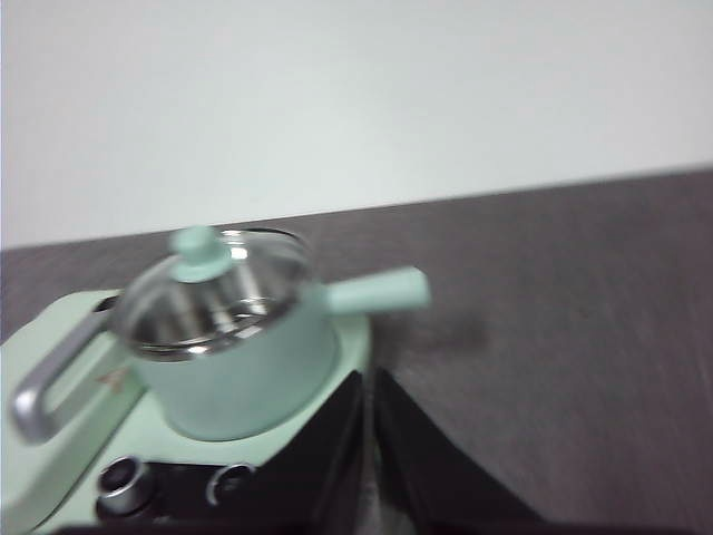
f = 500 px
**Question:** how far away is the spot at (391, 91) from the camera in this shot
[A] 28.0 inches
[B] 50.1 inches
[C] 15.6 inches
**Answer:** A

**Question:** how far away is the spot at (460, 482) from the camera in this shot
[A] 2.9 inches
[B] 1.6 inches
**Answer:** A

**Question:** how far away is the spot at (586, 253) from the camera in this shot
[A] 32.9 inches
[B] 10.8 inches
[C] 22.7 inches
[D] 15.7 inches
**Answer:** C

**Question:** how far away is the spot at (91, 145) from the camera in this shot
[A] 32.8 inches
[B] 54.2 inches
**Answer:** A

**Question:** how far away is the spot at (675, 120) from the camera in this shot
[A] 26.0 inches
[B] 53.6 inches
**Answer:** A

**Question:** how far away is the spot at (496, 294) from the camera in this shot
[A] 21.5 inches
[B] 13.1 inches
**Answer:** A

